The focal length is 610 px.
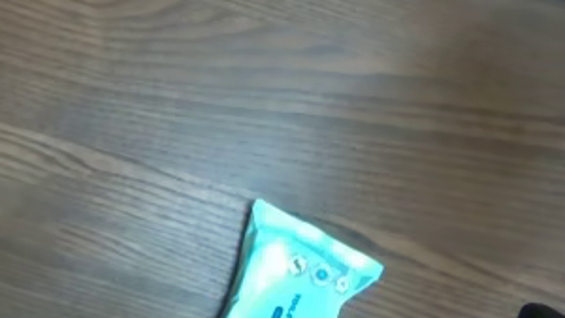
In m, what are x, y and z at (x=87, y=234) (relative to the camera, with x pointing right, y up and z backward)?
(-0.125, -0.048, -0.380)

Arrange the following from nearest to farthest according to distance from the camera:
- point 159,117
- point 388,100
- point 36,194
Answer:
point 36,194 → point 159,117 → point 388,100

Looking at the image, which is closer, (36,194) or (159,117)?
(36,194)

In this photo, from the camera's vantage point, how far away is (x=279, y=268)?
38.4 cm

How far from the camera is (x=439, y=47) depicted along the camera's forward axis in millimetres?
464

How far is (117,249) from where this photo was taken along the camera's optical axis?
15.10 inches

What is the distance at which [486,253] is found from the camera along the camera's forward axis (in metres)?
0.45

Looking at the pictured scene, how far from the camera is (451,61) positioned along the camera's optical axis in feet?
1.52

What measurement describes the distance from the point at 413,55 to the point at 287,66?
94 mm

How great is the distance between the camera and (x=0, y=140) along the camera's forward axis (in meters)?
0.37

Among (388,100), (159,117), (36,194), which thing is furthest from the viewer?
(388,100)

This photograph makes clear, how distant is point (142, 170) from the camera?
1.295 ft

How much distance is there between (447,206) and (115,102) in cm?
23.7

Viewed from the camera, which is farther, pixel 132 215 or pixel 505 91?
pixel 505 91

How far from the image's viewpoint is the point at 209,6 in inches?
16.71

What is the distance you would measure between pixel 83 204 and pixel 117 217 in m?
0.02

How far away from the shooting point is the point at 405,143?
0.45m

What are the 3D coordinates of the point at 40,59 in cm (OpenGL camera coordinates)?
(-16.2, 6.7, -38.8)

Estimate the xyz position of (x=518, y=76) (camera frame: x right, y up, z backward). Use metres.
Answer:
(0.169, 0.061, -0.476)

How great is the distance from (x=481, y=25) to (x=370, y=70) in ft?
0.31

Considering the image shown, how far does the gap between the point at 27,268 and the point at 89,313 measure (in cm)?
4.8

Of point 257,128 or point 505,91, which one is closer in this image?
point 257,128

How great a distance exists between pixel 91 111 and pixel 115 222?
0.07 metres
